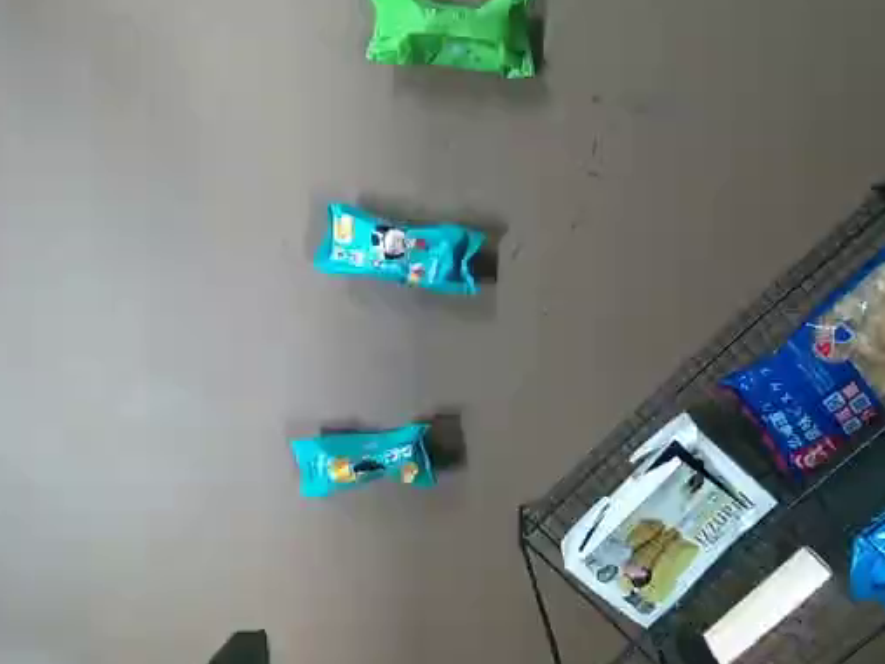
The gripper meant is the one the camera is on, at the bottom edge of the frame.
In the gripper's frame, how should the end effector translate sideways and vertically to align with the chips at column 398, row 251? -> Move the gripper 8.0 cm to the left and 12.7 cm up.
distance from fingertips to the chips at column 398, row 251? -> It's 41.2 cm.
